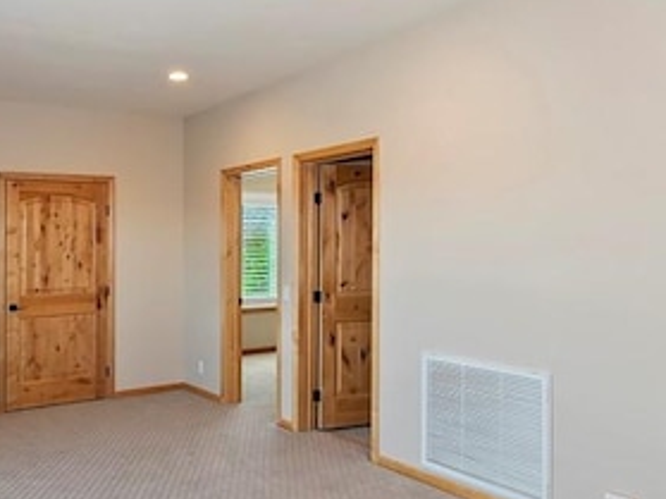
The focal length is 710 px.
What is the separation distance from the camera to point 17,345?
5664 mm

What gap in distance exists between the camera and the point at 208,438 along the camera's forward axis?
496 centimetres

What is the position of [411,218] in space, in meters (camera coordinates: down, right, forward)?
(-0.18, 0.44, 4.20)

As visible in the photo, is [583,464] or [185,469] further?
[185,469]

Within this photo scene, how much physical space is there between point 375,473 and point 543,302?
153cm

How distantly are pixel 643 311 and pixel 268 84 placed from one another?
327 cm

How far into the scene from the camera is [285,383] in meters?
5.36

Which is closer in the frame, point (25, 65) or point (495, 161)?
point (495, 161)

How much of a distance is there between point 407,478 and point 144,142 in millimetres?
3874

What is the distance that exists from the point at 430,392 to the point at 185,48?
2547 millimetres

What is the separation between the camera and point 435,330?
405 cm

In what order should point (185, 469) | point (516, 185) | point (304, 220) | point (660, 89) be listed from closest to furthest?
point (660, 89) < point (516, 185) < point (185, 469) < point (304, 220)

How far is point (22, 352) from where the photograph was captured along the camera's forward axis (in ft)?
18.7

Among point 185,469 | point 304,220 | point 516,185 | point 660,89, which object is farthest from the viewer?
point 304,220

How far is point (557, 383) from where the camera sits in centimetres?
341

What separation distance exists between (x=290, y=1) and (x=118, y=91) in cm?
235

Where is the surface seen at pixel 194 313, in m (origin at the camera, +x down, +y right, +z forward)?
(0.60, -1.31, 6.45)

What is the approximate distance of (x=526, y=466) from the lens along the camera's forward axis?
3.56m

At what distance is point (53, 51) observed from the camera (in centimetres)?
429

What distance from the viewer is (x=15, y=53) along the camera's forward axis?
14.2 ft

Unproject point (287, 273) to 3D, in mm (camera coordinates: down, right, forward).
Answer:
(180, -359, 5267)

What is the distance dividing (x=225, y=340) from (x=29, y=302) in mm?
1687

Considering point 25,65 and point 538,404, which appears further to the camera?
point 25,65
